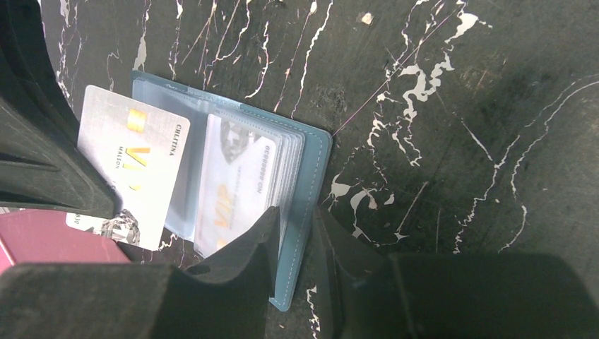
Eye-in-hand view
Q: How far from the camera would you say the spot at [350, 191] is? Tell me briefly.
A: Its depth is about 14.2 cm.
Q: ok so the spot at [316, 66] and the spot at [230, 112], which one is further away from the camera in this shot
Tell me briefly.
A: The spot at [230, 112] is deeper.
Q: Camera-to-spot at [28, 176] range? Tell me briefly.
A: The depth is 15.5 cm.
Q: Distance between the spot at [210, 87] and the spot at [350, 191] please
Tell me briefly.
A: About 10.4 cm apart.
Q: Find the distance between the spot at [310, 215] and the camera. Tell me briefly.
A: 15.4 cm from the camera.
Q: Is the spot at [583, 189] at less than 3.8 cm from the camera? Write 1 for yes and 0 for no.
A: 0
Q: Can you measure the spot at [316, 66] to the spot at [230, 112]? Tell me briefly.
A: Looks like 5.4 cm.
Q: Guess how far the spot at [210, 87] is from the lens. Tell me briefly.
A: The depth is 18.1 cm.
